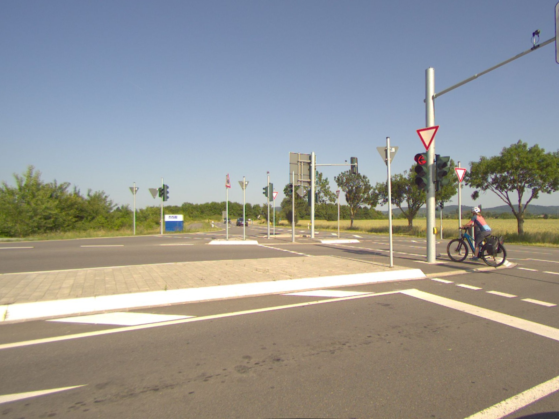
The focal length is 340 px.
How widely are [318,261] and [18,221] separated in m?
28.9

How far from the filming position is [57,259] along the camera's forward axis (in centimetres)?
993

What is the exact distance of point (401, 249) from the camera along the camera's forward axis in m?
14.2

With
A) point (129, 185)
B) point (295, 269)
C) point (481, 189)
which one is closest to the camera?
point (295, 269)

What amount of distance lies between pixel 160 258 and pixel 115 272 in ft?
11.3

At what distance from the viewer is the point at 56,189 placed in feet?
114

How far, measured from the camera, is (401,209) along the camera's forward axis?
4700 centimetres

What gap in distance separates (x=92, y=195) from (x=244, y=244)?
32.2 m

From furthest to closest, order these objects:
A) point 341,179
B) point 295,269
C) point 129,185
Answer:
1. point 341,179
2. point 129,185
3. point 295,269

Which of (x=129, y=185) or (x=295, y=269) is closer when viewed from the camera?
(x=295, y=269)

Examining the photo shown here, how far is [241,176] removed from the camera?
18.4 metres

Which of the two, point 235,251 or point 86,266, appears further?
point 235,251

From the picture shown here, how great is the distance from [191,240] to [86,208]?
23.9 m

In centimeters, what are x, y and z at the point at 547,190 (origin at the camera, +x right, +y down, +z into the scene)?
(2689, -181, 3271)

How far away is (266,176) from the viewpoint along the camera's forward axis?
74.0ft

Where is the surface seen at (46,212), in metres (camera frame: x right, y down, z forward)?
(-18.80, 0.24, 29.33)

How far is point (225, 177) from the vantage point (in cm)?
1811

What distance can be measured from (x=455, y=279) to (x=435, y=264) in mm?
2280

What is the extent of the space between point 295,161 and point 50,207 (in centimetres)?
2078

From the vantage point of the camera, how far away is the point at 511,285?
689 cm

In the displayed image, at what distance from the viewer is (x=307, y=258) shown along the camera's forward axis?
9733mm

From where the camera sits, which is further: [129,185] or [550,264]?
[129,185]

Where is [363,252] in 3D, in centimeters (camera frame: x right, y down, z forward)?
(323, 160, 1304)
